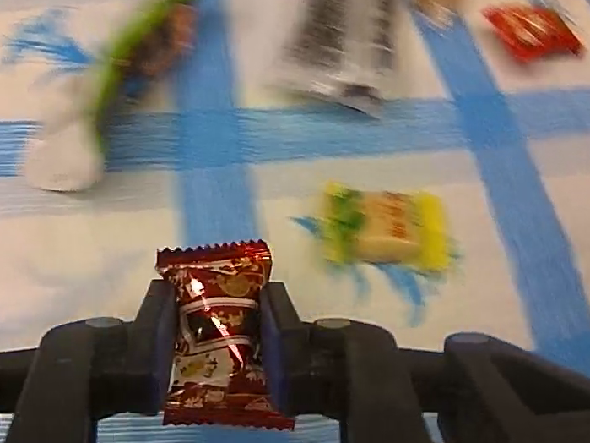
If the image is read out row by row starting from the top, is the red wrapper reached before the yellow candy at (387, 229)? Yes
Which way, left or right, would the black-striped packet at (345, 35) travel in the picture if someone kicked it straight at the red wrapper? Right
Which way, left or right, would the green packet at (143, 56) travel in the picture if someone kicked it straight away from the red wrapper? Left
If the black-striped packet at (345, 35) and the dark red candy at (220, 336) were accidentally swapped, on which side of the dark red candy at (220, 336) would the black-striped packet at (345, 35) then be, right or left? Left
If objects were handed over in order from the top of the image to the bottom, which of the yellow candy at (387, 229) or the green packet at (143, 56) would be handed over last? The yellow candy
